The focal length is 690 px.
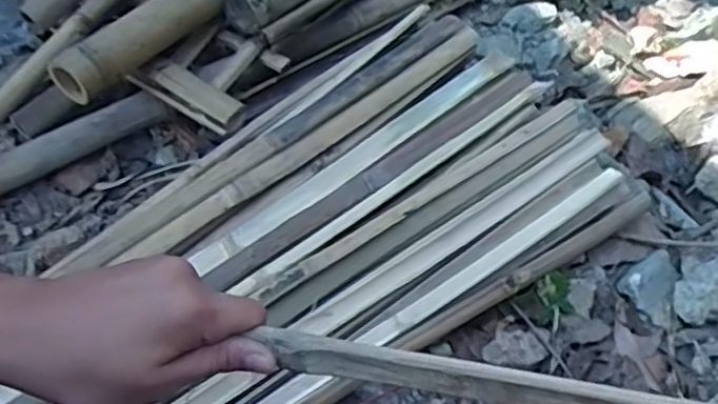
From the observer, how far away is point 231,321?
35.4 centimetres

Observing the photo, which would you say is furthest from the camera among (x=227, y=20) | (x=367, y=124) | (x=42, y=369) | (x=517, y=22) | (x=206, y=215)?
(x=517, y=22)

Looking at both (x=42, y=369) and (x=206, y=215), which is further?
(x=206, y=215)

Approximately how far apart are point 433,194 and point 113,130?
0.51 m

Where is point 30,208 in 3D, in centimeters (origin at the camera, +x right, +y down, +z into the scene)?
(-48.2, 1.0, 101.7)

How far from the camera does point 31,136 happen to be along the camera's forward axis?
3.487 feet

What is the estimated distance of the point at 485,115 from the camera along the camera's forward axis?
0.95m

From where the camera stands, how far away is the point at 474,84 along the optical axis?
981mm

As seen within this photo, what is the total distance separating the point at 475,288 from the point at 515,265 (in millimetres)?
58

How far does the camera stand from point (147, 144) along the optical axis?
1087 mm

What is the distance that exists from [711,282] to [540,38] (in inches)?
19.95

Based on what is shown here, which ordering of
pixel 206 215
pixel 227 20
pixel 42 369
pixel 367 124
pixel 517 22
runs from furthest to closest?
1. pixel 517 22
2. pixel 227 20
3. pixel 367 124
4. pixel 206 215
5. pixel 42 369

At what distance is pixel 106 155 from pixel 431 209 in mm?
520

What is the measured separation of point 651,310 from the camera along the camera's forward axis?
0.87 meters

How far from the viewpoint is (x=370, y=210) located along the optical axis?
0.87 m

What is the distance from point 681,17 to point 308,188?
0.76m

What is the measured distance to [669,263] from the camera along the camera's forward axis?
0.91 meters

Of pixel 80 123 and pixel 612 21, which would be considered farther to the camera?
pixel 612 21

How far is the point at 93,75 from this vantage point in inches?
36.70

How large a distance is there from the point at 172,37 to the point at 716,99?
0.82 m

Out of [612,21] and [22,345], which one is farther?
[612,21]

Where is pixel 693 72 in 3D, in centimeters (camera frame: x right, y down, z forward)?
(53.7, -20.9, 111.6)

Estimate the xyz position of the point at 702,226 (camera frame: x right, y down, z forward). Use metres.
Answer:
(0.470, 0.034, 0.950)
